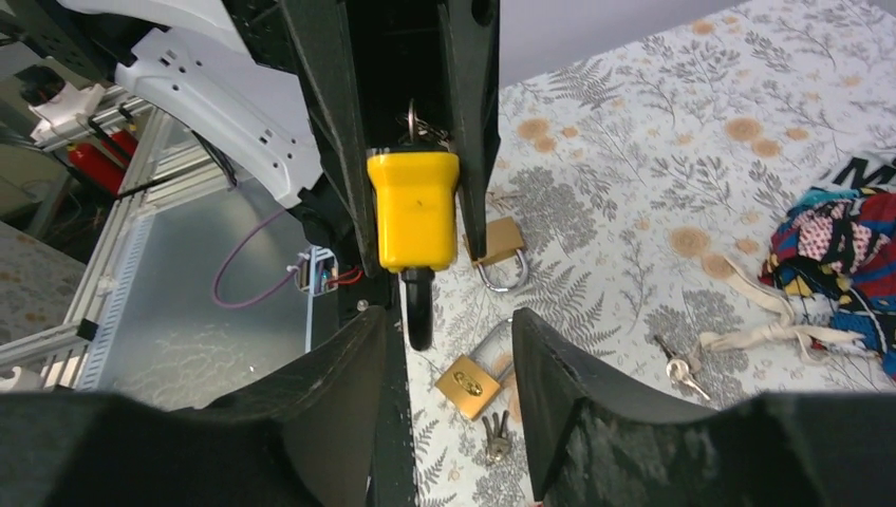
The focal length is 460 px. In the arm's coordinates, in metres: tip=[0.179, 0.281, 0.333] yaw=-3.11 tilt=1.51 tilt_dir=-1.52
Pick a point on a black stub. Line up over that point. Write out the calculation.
Black stub: at (418, 277)
Going straight down, the gripper lands at: (449, 314)
Offset right in the picture: about -0.003 m
Offset up in the picture: about 0.002 m
Picture right, in the arm's axes = (cos(yaw), sin(yaw)) = (cos(-3.11), sin(-3.11)) = (-1.000, -0.032)
Picture up, in the arm's axes = (-sin(yaw), cos(yaw)) = (0.032, -1.000)
Move = offset right * picture right + offset up * picture up = -0.003 * (-1.000, -0.032) + 0.002 * (0.032, -1.000) = (0.003, -0.002) m
New position = tip + move = (0.179, 0.281) + (0.003, -0.002) = (0.182, 0.279) m
Distance to move = sqrt(0.003^2 + (-0.002)^2) = 0.004 m
Lined up already (within 0.02 m)? 0.004 < 0.02, so yes
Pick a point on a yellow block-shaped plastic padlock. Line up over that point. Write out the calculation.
Yellow block-shaped plastic padlock: at (412, 176)
Going straight down, the gripper lands at: (449, 314)
Offset right in the picture: about 0.002 m
Offset up in the picture: about 0.024 m
Picture right, in the arm's axes = (cos(yaw), sin(yaw)) = (cos(-3.11), sin(-3.11)) = (-1.000, -0.032)
Picture up, in the arm's axes = (-sin(yaw), cos(yaw)) = (0.032, -1.000)
Move = offset right * picture right + offset up * picture up = 0.002 * (-1.000, -0.032) + 0.024 * (0.032, -1.000) = (-0.001, -0.024) m
New position = tip + move = (0.179, 0.281) + (-0.001, -0.024) = (0.178, 0.257) m
Distance to move = sqrt((-0.001)^2 + (-0.024)^2) = 0.024 m
Lined up already (within 0.02 m)? 0.024 >= 0.02, so no
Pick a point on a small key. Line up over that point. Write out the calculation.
Small key: at (676, 367)
Going straight down, the gripper lands at: (449, 314)
Offset right in the picture: about 0.121 m
Offset up in the picture: about 0.095 m (as if seen from straight overhead; perspective puts the point's pixel below the landing spot)
Picture right, in the arm's axes = (cos(yaw), sin(yaw)) = (cos(-3.11), sin(-3.11)) = (-1.000, -0.032)
Picture up, in the arm's axes = (-sin(yaw), cos(yaw)) = (0.032, -1.000)
Move = offset right * picture right + offset up * picture up = 0.121 * (-1.000, -0.032) + 0.095 * (0.032, -1.000) = (-0.118, -0.099) m
New position = tip + move = (0.179, 0.281) + (-0.118, -0.099) = (0.061, 0.182) m
Distance to move = sqrt((-0.118)^2 + (-0.099)^2) = 0.154 m
Lined up already (within 0.02 m)? 0.154 >= 0.02, so no
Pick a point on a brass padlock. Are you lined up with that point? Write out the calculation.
Brass padlock: at (505, 243)
Going straight down, the gripper lands at: (449, 314)
Offset right in the picture: about -0.027 m (as if seen from straight overhead; perspective puts the point's pixel right of the landing spot)
Offset up in the picture: about 0.265 m
Picture right, in the arm's axes = (cos(yaw), sin(yaw)) = (cos(-3.11), sin(-3.11)) = (-1.000, -0.032)
Picture up, in the arm's axes = (-sin(yaw), cos(yaw)) = (0.032, -1.000)
Move = offset right * picture right + offset up * picture up = -0.027 * (-1.000, -0.032) + 0.265 * (0.032, -1.000) = (0.035, -0.264) m
New position = tip + move = (0.179, 0.281) + (0.035, -0.264) = (0.214, 0.017) m
Distance to move = sqrt(0.035^2 + (-0.264)^2) = 0.266 m
Lined up (within 0.02 m)? 0.266 >= 0.02, so no
